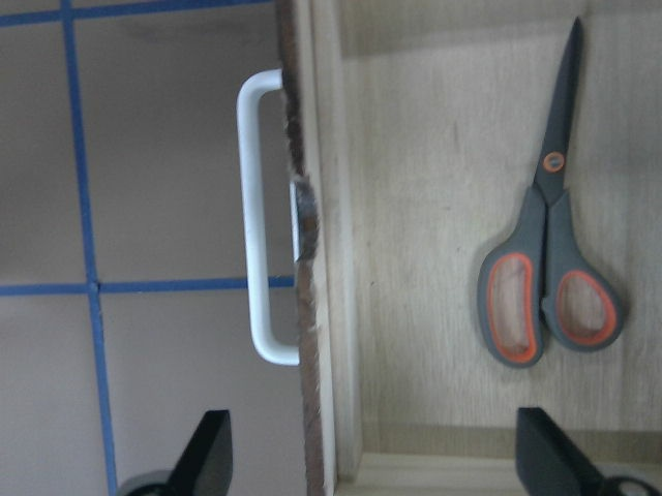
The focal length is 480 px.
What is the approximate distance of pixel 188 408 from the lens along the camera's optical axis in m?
0.43

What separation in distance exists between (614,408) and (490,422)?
0.233 ft

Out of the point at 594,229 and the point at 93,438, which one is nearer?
the point at 594,229

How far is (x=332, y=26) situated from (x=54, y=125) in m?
0.30

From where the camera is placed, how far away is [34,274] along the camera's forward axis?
17.07 inches

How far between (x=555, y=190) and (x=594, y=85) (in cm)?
6.3

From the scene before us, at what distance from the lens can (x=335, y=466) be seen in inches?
10.37

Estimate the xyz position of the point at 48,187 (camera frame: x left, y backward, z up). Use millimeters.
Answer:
(257, -427, 53)

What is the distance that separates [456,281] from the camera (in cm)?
29.0

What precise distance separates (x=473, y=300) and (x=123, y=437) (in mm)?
345

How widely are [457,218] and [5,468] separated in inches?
18.73

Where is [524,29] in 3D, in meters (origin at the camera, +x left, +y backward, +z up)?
(-0.108, -0.273, 0.125)

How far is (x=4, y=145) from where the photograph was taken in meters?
0.43

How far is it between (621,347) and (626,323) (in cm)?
1.4

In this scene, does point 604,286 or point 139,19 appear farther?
point 139,19

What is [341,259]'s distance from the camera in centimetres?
26.4

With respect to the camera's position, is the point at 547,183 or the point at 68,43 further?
the point at 68,43

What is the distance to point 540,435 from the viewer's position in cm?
12.9

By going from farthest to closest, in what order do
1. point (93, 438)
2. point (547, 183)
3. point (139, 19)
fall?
point (93, 438) > point (139, 19) > point (547, 183)

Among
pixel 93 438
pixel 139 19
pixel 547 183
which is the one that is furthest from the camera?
pixel 93 438

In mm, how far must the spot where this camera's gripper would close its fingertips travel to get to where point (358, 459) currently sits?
140

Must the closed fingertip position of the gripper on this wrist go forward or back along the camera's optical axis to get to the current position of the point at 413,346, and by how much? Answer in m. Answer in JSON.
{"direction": "forward", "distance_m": 0.137}

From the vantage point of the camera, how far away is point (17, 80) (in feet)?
1.39

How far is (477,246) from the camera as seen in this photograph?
0.29 metres

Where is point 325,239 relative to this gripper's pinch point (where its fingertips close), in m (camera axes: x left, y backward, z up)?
(0.017, -0.091, 0.063)

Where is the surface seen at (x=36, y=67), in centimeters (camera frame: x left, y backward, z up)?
(26.4, -42.1, 15.9)

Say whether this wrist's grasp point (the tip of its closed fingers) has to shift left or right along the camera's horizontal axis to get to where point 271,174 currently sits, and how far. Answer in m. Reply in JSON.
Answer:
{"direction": "left", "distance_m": 0.067}
